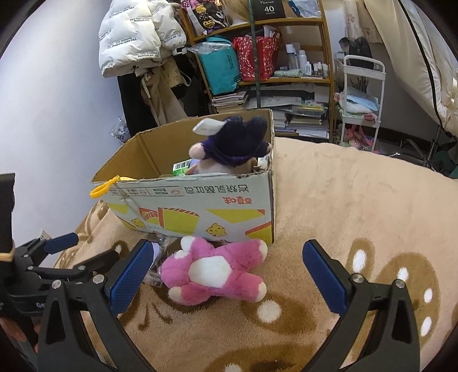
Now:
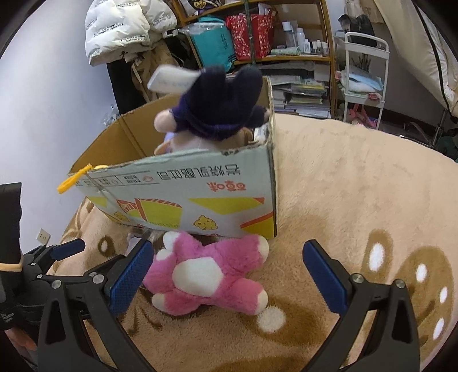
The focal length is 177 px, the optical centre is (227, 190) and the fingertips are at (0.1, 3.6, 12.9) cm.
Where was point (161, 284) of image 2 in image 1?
[178, 279]
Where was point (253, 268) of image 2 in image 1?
[255, 264]
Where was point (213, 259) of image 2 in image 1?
[223, 257]
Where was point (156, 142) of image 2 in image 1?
[170, 159]
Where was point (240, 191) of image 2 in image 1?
[247, 204]
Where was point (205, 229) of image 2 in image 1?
[215, 235]
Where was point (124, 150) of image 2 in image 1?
[141, 163]
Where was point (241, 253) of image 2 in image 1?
[246, 252]
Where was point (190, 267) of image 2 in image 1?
[204, 263]
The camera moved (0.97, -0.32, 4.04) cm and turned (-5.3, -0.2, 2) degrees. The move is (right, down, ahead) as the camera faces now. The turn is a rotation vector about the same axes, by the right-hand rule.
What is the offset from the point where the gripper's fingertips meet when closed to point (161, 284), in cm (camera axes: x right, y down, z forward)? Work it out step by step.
Match in image 1: (178, 279)
Lens distortion: too large to triangulate
Depth by eye: about 12.8 cm
Right of the camera: about -5.7 cm
Down from the camera: about 8.1 cm
Offset = (right, down, depth) - fingertips = (-5.7, 8.1, 12.8) - (0.1, 3.6, 12.9) = (-5.8, 4.5, -0.1) cm
Between the fingers? no
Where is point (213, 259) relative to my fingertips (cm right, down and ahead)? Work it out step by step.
Match in image 1: (223, 257)
Lens distortion: small
Without the rotation = (223, 257) rotated by (5.3, 0.2, -2) degrees = (226, 239)
Parallax in y = 239 - 259 = -20 px
Pixels from centre = 239 - 190 = 49 px
Depth = (focal length * move down - pixels from centre * move ahead) / parallax = (177 * (-0.32) - 49 * 4.04) / (-20) = (-56.64 - 197.96) / (-20) = -254.6 / (-20) = 12.7 cm
Right of the camera: about -1.1 cm
Down from the camera: about 5.3 cm
Offset = (right, down, depth) - fingertips = (-1.1, 5.3, 12.7) - (0.1, 3.6, 12.9) = (-1.2, 1.7, -0.2) cm
Between the fingers? maybe
